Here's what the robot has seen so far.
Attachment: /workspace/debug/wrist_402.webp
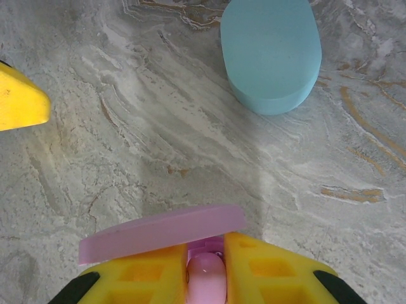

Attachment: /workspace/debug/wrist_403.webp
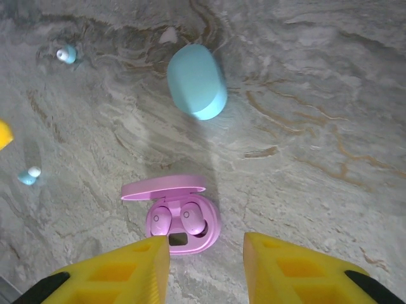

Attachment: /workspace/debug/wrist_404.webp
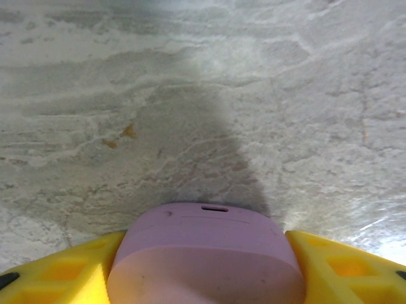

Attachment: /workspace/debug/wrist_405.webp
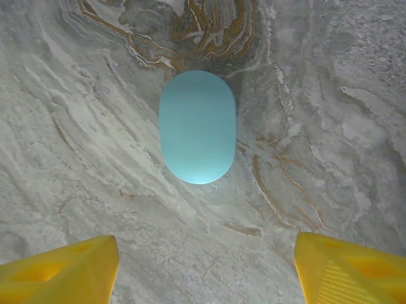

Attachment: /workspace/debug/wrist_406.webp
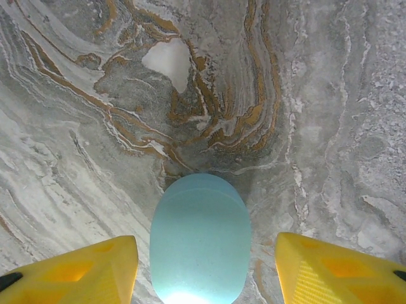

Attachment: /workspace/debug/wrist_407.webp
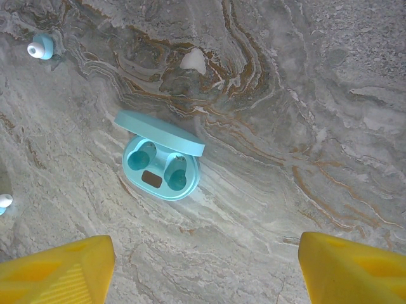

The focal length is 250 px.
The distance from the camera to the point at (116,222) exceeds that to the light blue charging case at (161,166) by 29 millimetres.
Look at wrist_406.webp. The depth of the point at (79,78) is 104 millimetres.
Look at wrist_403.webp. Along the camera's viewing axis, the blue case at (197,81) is 182 millimetres out.
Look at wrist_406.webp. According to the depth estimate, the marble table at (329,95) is 107 millimetres from the camera.
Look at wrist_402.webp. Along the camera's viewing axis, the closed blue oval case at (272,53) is 102 millimetres out.
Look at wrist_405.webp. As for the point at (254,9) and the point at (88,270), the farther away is the point at (254,9).
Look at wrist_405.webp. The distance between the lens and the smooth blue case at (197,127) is 126 millimetres.
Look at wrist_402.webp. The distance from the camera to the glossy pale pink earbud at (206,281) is 81 millimetres.
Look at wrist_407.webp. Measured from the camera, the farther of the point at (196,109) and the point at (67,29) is the point at (67,29).
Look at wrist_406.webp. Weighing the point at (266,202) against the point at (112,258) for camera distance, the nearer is the point at (112,258).
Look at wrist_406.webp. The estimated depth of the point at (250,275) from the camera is 130 millimetres.
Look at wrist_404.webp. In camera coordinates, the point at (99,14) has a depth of 63 millimetres.
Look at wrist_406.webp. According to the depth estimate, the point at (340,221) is 122 millimetres from the camera.
